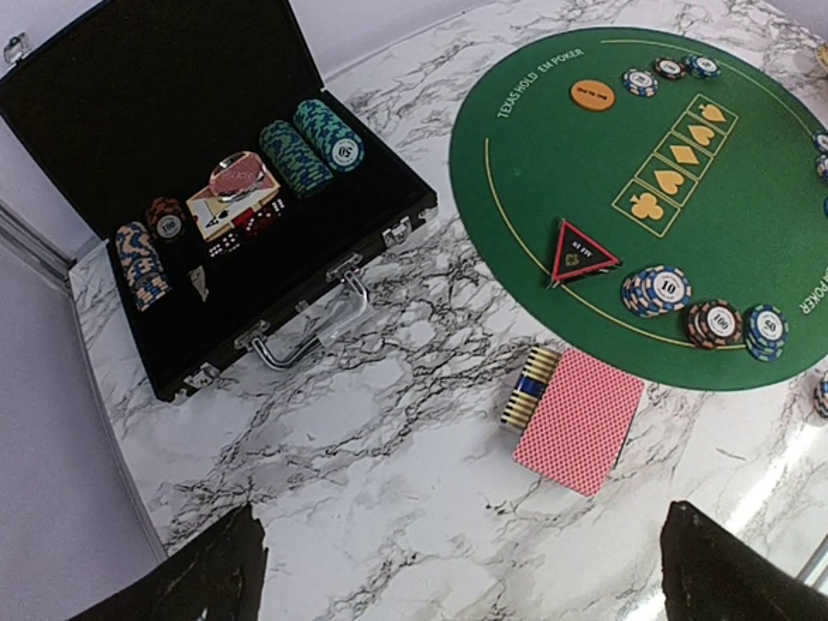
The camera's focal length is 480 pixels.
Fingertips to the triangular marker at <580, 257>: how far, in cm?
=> 32.3 cm
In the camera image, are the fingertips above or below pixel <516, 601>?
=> above
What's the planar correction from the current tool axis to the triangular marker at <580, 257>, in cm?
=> 10.2 cm right / 4.8 cm down
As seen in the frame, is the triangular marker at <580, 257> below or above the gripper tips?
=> above
